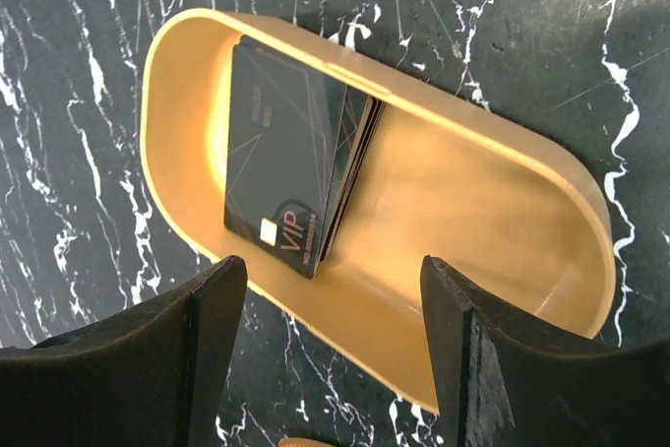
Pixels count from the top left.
Query: What's the left-right separation from the fingertips to the tan tray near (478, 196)?
Result: Best guess: 5.5 cm to the right.
Query: How much does the wrist need to advance for the fingertips to be even with the tan tray?
Result: Roughly 2.5 cm ahead of the tips.
